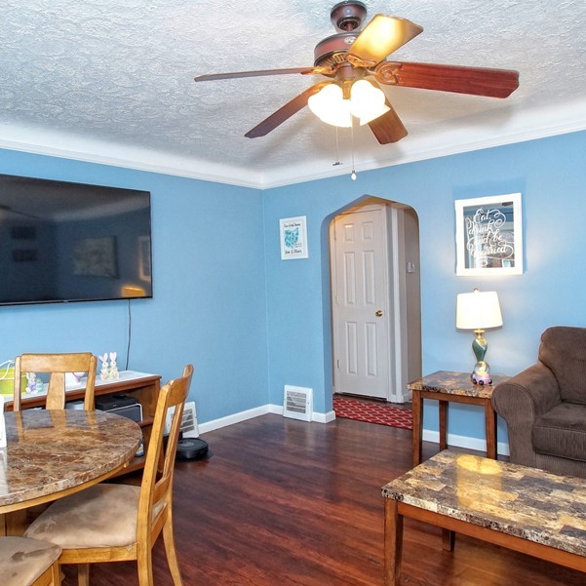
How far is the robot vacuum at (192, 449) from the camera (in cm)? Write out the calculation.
Opposite edges: (176, 449), (209, 450)
Real size ≈ 25.0 cm
Apparent size = √((209 - 176)² + (450 - 449)²) = 33 px
Focal length ≈ 470 px
Distance from the camera = focal length × real size / apparent size = 470 × 25.0 / 33 = 356.1 cm
